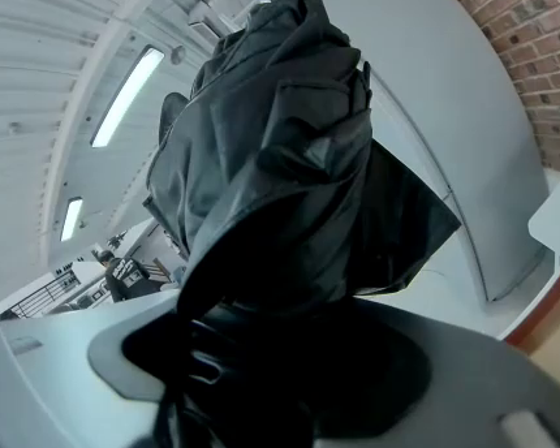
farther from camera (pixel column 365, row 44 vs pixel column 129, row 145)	pixel column 129, row 145
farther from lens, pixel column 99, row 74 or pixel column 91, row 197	pixel column 91, row 197
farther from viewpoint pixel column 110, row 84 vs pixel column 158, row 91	pixel column 158, row 91
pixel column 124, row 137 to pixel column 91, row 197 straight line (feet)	4.6
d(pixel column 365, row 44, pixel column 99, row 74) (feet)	6.6
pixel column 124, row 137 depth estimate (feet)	7.1
